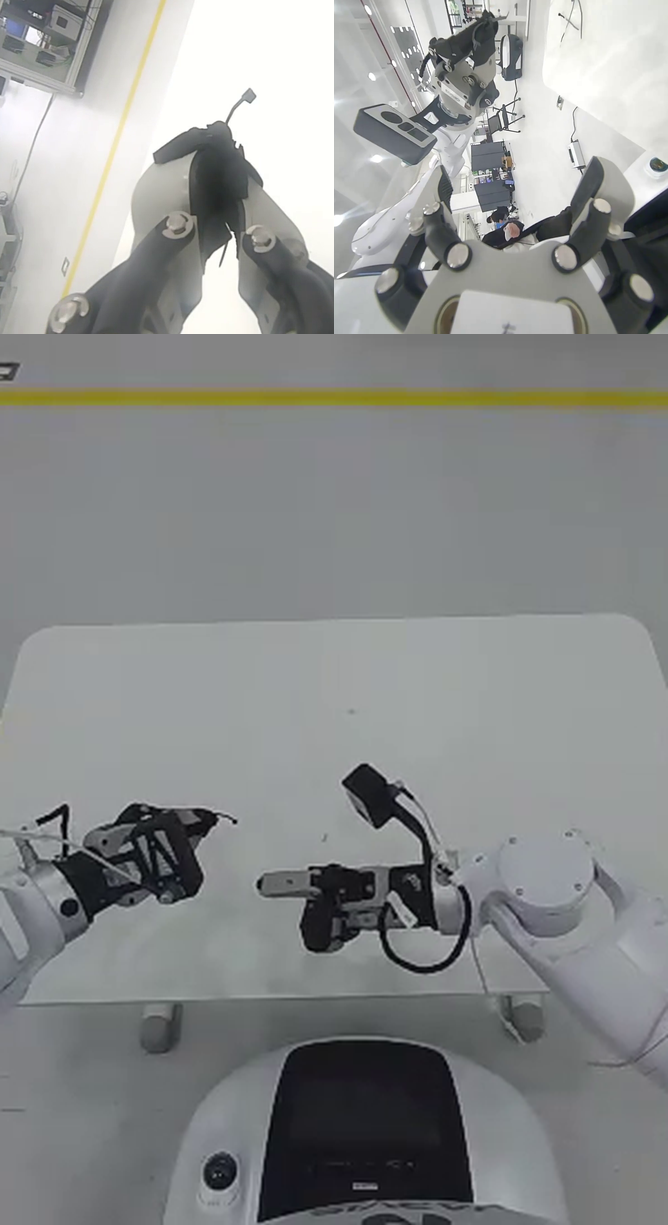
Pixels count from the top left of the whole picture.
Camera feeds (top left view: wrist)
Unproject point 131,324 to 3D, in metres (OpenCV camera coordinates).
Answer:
(-0.007, 0.037, 0.073)

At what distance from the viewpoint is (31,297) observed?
10.556 feet

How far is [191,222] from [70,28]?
11.397ft

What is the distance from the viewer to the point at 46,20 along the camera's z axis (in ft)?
10.39

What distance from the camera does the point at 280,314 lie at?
2.96 inches

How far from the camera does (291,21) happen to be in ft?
1.27

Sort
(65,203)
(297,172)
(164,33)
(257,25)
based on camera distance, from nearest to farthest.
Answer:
(297,172) → (257,25) → (164,33) → (65,203)

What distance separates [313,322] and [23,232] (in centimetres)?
431.0

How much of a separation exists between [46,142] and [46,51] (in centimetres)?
126.1

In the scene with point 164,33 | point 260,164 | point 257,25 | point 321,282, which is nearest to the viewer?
point 321,282

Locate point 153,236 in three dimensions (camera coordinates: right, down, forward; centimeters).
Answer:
(-0.3, 2.1, 9.6)

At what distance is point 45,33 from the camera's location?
3.18 m

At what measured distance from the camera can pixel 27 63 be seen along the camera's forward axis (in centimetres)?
314.7

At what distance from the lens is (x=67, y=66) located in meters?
3.30

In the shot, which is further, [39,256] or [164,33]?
[39,256]

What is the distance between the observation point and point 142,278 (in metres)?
0.08

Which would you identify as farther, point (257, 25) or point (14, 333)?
point (14, 333)

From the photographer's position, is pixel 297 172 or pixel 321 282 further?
pixel 297 172

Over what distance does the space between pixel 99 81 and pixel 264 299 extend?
3.17 metres

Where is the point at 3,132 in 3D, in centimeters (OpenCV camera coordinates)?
(-292.2, -66.0, 622.3)

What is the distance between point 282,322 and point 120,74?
9.165 ft

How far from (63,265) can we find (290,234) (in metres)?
2.94

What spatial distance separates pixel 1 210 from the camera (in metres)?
4.60
